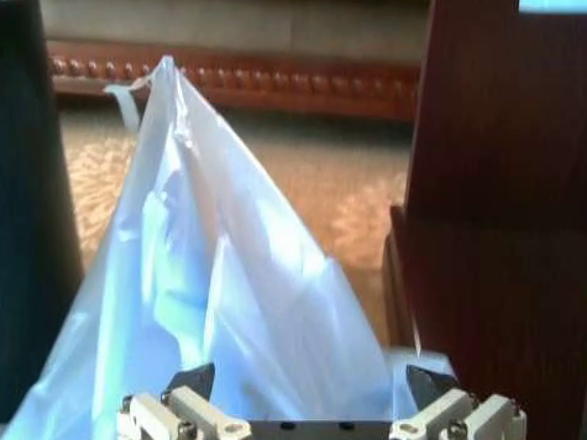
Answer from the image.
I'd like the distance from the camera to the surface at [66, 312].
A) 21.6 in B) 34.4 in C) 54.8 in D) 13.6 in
D
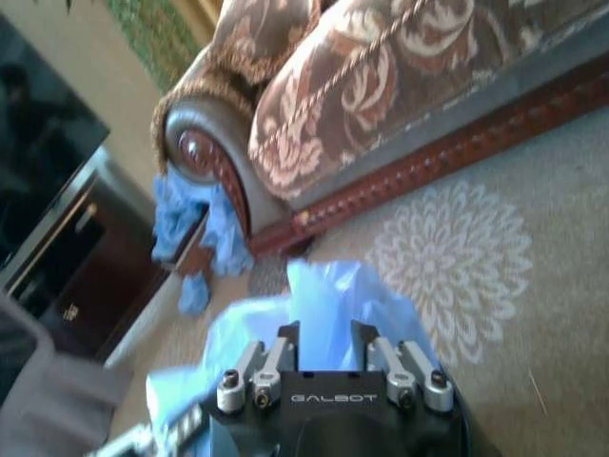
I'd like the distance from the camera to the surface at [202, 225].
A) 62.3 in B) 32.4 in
A
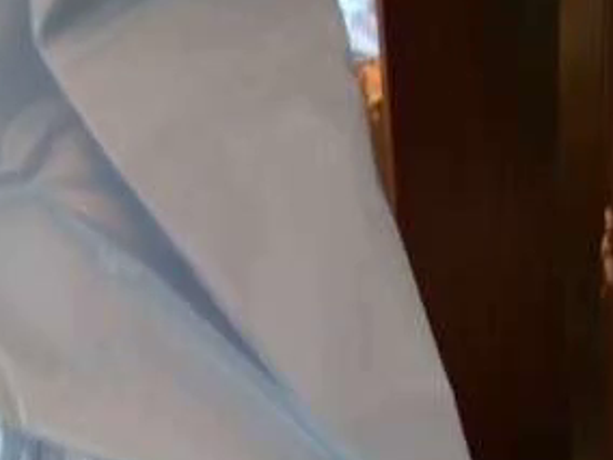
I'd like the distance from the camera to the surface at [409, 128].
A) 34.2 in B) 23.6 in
B
